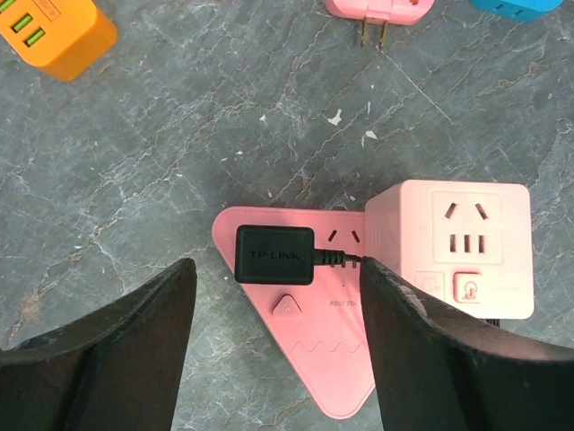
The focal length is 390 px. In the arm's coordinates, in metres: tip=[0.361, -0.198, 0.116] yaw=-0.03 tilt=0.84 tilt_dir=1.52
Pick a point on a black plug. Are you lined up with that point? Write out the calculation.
Black plug: at (279, 256)
Spot straight below the gripper: (275, 257)
Gap right in the picture ≈ 0.001 m
Gap up in the picture ≈ 0.001 m
Picture right, in the arm's axes = (cos(yaw), sin(yaw)) = (cos(-0.03), sin(-0.03)) = (1.000, -0.030)
Picture up, in the arm's axes = (-sin(yaw), cos(yaw)) = (0.030, 1.000)
Move = gap right × picture right + gap up × picture up = 0.001 × (1.000, -0.030) + 0.001 × (0.030, 1.000) = (0.001, 0.001) m
Target = tip + move = (0.361, -0.198) + (0.001, 0.001) = (0.362, -0.197) m
Distance to move = √(0.001² + 0.001²) = 0.001 m
Lined up (within 0.02 m)? 0.001 < 0.02, so yes
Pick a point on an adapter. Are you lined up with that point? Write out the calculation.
Adapter: at (60, 33)
Spot straight below the gripper: (275, 257)
Gap right in the picture ≈ -0.114 m
Gap up in the picture ≈ 0.115 m
Picture right, in the arm's axes = (cos(yaw), sin(yaw)) = (cos(-0.03), sin(-0.03)) = (1.000, -0.030)
Picture up, in the arm's axes = (-sin(yaw), cos(yaw)) = (0.030, 1.000)
Move = gap right × picture right + gap up × picture up = -0.114 × (1.000, -0.030) + 0.115 × (0.030, 1.000) = (-0.111, 0.118) m
Target = tip + move = (0.361, -0.198) + (-0.111, 0.118) = (0.250, -0.080) m
Distance to move = √((-0.111)² + 0.118²) = 0.162 m
Lined up (within 0.02 m)? 0.162 ≥ 0.02, so no
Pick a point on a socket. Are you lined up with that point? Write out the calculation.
Socket: at (445, 226)
Spot straight below the gripper: (275, 257)
Gap right in the picture ≈ 0.073 m
Gap up in the picture ≈ 0.014 m
Picture right, in the arm's axes = (cos(yaw), sin(yaw)) = (cos(-0.03), sin(-0.03)) = (1.000, -0.030)
Picture up, in the arm's axes = (-sin(yaw), cos(yaw)) = (0.030, 1.000)
Move = gap right × picture right + gap up × picture up = 0.073 × (1.000, -0.030) + 0.014 × (0.030, 1.000) = (0.073, 0.012) m
Target = tip + move = (0.361, -0.198) + (0.073, 0.012) = (0.434, -0.186) m
Distance to move = √(0.073² + 0.012²) = 0.074 m
Lined up (within 0.02 m)? 0.074 ≥ 0.02, so no
